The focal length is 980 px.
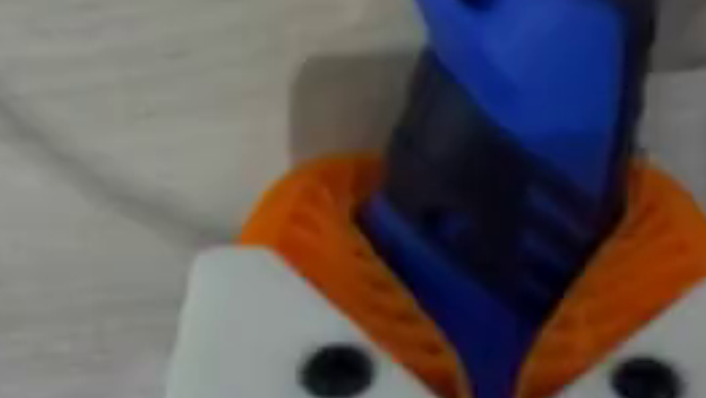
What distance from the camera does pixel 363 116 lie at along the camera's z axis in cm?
19.6

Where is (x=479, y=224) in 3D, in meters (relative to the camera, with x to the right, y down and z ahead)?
(0.023, 0.005, 0.178)

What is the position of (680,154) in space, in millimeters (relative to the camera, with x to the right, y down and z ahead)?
(68, -9, 197)

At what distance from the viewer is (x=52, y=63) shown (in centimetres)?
19.4

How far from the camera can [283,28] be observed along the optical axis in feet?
0.617

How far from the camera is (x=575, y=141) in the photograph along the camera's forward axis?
16.8 centimetres

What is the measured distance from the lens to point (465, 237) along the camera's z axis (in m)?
0.179

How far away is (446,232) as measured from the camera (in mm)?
180

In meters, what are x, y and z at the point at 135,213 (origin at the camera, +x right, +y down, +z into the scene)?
(-0.044, 0.003, 0.211)

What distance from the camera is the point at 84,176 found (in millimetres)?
207

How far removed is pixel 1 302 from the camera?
224 mm

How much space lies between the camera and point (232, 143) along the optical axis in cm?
20.1

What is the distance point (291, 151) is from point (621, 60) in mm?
71

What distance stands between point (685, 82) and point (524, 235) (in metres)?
0.048
